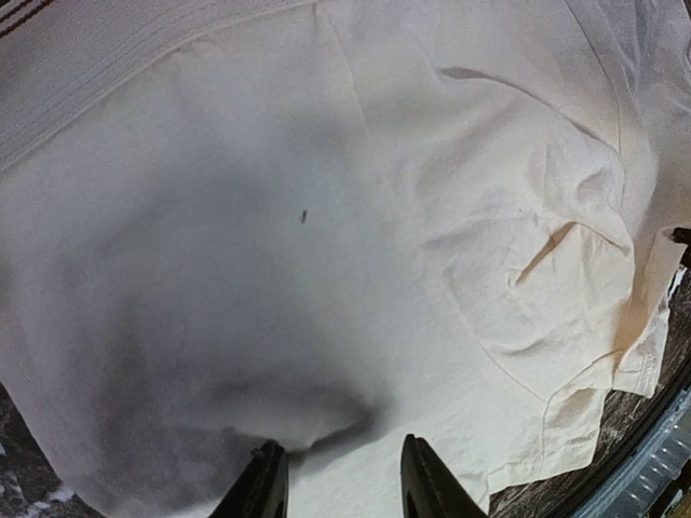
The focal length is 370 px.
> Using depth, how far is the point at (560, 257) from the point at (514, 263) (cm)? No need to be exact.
My estimate is 2cm.
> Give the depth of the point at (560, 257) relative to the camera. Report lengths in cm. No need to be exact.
Close to 11cm.
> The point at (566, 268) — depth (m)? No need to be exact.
It's roughly 0.11m from the lens.
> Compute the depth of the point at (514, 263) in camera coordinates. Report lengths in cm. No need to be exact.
11cm or so.
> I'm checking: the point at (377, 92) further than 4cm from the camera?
yes
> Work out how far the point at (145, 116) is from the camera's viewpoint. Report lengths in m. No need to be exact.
Estimated at 0.06m.
